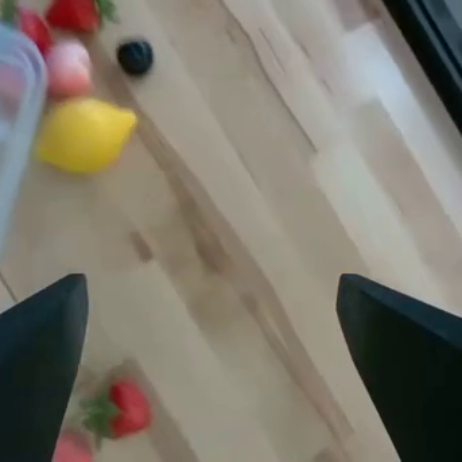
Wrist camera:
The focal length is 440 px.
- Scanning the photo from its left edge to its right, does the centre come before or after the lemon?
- after
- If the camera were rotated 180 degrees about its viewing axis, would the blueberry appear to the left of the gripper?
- no
